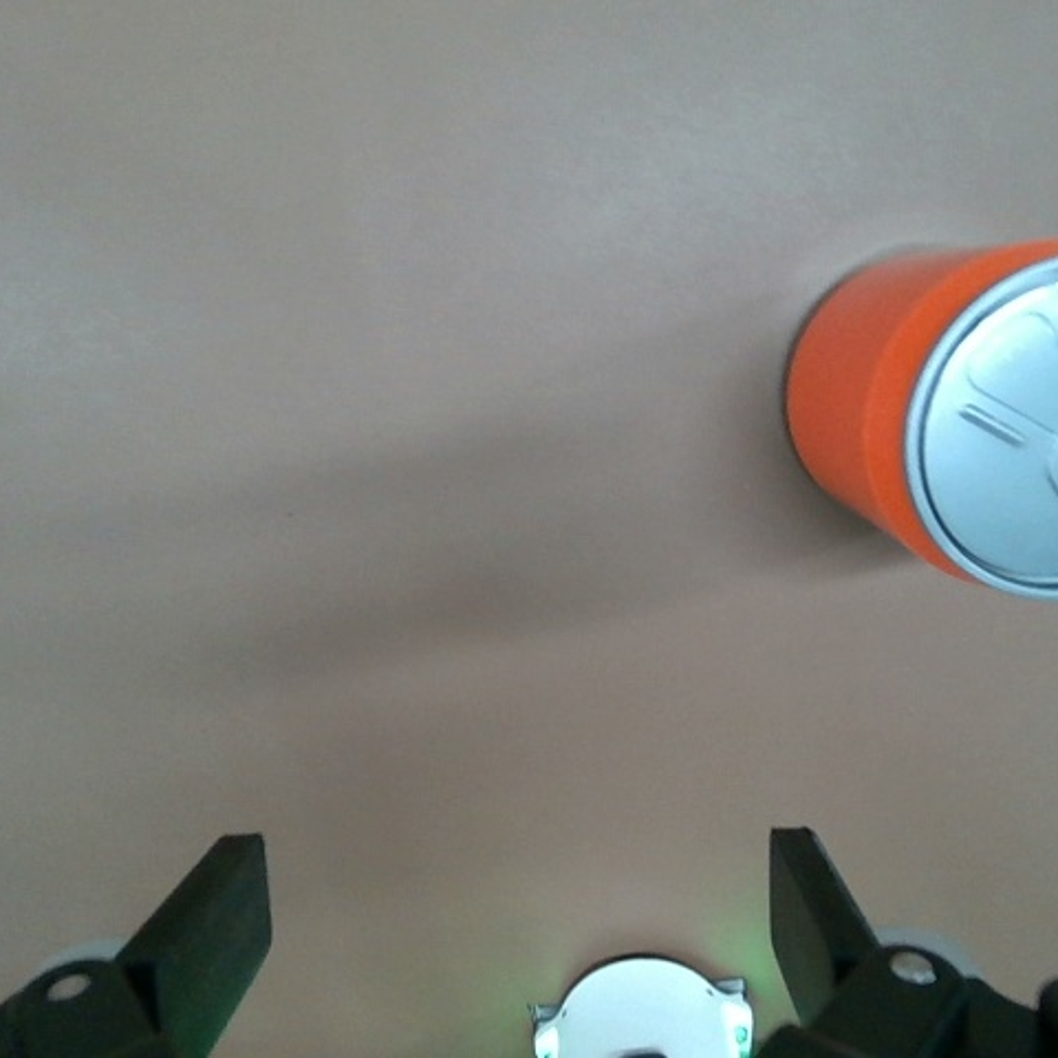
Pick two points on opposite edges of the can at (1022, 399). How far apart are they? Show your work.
Physical span ≈ 16.8 cm
Opposite edges: (1022, 243), (1022, 594)
Span in pixels = 594 − 243 = 351 px
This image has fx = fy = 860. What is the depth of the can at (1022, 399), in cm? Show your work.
Distance from the camera = focal length × physical span / span in pixels = 860 × 16.8 / 351 = 41.2 cm
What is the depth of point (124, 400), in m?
0.598
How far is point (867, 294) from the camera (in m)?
0.497
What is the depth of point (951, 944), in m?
0.718
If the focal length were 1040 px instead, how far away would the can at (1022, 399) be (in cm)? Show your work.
Distance from the camera = focal length × physical span / span in pixels = 1040 × 16.8 / 351 = 49.8 cm
